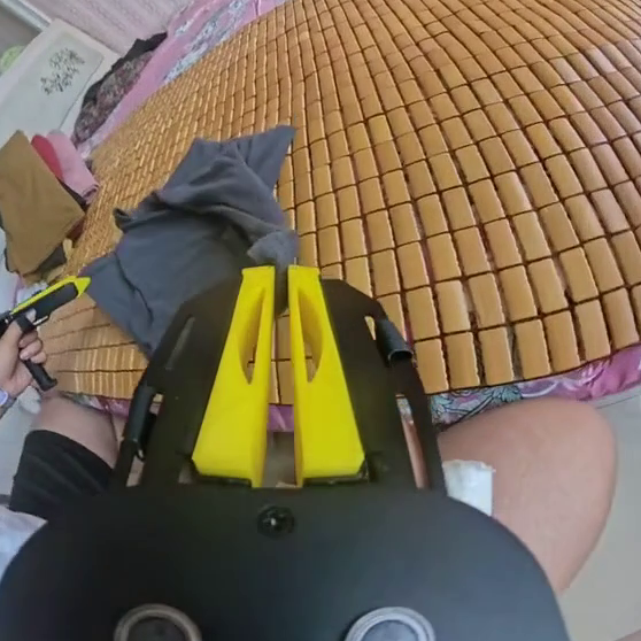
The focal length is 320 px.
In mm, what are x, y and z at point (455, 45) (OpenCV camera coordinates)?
(158, -283, 249)

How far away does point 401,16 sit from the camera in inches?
11.71

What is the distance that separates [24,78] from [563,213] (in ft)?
6.09

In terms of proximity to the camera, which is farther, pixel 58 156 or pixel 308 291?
pixel 58 156

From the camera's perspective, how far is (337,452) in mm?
65

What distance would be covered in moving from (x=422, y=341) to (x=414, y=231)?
3.28 inches

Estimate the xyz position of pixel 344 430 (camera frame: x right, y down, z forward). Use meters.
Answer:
(0.005, 0.024, 0.069)

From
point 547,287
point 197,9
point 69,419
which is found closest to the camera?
point 547,287

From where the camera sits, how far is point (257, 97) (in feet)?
1.28

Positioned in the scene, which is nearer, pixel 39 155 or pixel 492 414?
pixel 492 414

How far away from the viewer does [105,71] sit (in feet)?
3.60

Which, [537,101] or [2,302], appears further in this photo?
[2,302]

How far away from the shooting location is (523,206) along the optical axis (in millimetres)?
200

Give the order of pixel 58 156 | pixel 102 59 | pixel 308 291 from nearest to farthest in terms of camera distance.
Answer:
pixel 308 291
pixel 58 156
pixel 102 59

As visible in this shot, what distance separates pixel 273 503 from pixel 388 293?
0.653 feet

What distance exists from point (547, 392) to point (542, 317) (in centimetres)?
5.3

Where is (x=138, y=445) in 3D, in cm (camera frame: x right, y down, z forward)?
(-3.9, 2.9, 6.2)

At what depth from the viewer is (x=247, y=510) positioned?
0.05m

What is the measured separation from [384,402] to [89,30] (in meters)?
2.16

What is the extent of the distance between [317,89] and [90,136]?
1.08 meters

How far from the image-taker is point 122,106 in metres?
0.77

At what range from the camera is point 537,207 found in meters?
0.20

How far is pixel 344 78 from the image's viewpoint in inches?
12.26
